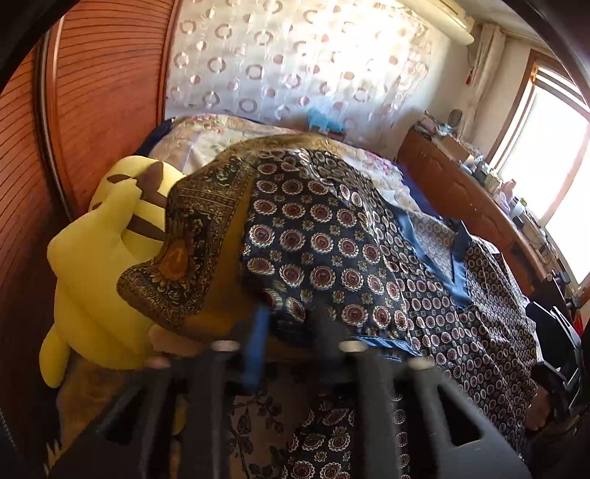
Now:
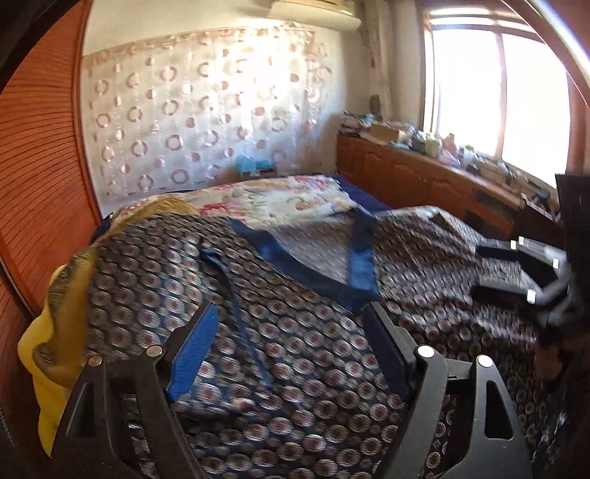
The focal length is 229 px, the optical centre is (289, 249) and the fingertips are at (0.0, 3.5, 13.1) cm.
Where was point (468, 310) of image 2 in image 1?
[507, 337]
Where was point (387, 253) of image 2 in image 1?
[471, 270]
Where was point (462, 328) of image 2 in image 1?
[505, 348]
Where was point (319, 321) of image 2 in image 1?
[443, 308]
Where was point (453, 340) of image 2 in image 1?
[500, 353]
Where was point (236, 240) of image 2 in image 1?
[385, 210]
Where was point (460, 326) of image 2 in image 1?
[504, 346]
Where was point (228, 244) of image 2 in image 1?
[381, 211]
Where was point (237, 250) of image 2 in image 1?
[387, 220]
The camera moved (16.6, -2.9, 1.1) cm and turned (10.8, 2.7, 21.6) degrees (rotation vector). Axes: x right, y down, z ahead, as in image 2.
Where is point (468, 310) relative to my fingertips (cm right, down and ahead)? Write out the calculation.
In image 1: (507, 337)
Lens distortion: too large to triangulate
Depth ≈ 20.3 cm
Right of the camera ≈ 21.5 cm
Down from the camera ≈ 7.3 cm
Offset = (right, down, depth) − fingertips = (21.5, 7.3, 20.3) − (0.0, 3.5, 13.1) = (21.5, 3.8, 7.2) cm
Would the fingertips close on that exact spot? no
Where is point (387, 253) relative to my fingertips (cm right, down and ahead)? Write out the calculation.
In image 1: (471, 270)
Lens distortion: too large to triangulate
Depth ≈ 30.9 cm
Right of the camera ≈ 14.1 cm
Down from the camera ≈ 0.6 cm
Offset = (right, down, depth) − fingertips = (14.1, 0.6, 30.9) − (0.0, 3.5, 13.1) = (14.1, -2.9, 17.8) cm
Would the fingertips close on that exact spot? no
